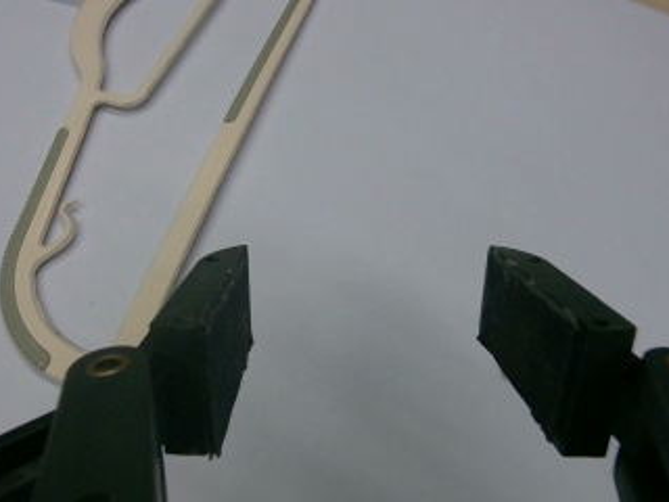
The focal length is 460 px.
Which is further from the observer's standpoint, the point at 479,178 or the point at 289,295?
the point at 479,178

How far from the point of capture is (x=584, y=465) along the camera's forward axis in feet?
0.525

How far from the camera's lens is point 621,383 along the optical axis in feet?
0.227

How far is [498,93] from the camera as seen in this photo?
0.269 meters

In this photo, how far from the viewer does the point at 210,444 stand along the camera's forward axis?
71mm

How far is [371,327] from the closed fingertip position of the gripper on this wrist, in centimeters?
7.3

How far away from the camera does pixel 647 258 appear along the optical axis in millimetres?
211

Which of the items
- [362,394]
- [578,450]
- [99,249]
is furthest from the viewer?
[99,249]

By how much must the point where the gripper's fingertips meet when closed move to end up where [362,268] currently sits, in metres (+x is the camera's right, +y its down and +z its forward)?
(0.005, 0.001, 0.084)

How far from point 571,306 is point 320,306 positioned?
0.120 meters

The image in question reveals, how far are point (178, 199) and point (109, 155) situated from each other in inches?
1.81

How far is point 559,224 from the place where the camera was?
0.714ft

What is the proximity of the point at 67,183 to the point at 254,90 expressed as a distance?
0.108 metres

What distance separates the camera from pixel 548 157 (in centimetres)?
24.2

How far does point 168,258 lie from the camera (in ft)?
0.628

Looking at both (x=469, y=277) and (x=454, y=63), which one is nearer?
(x=469, y=277)

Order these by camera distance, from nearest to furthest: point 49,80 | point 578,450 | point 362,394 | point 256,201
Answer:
point 578,450 → point 362,394 → point 256,201 → point 49,80

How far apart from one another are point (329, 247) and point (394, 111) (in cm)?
9.9

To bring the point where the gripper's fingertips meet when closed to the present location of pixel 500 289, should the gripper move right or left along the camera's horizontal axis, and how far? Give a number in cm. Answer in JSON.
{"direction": "right", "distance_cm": 2.6}

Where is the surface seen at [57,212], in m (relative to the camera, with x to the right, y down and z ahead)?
(-0.124, -0.017, 0.200)

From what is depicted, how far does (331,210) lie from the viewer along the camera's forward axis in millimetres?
212

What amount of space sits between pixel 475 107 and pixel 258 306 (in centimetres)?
17.1

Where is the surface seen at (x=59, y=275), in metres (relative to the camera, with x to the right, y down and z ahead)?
(-0.112, 0.010, 0.183)

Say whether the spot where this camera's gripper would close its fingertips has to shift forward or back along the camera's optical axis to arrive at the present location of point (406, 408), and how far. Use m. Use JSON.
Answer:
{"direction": "forward", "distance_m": 0.053}

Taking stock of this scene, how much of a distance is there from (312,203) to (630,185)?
0.165m

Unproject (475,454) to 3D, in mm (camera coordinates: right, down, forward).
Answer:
(49, 71, 158)

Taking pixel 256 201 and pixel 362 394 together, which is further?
pixel 256 201
